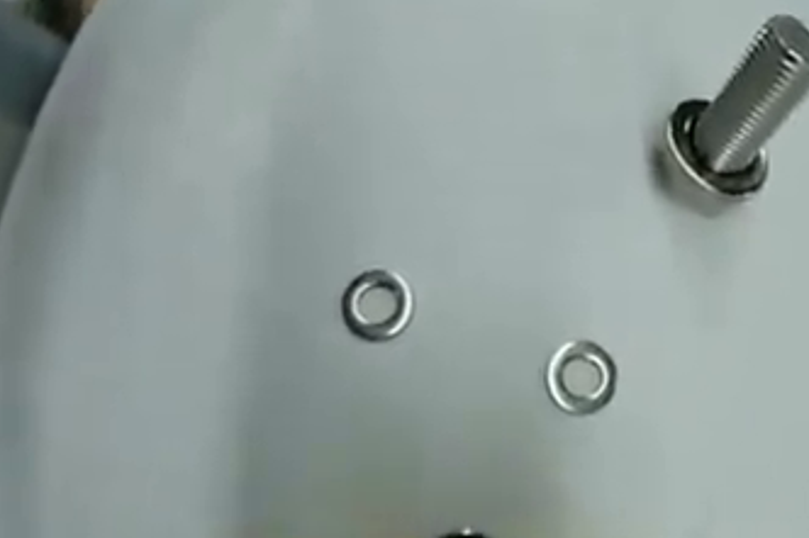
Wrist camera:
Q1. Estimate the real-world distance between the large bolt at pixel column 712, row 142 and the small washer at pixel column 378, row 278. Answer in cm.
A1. 10.1 cm.

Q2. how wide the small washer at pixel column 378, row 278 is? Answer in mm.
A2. 19 mm.

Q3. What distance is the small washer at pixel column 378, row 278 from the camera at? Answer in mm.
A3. 138 mm.

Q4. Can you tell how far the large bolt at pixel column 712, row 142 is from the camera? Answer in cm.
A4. 12.3 cm.

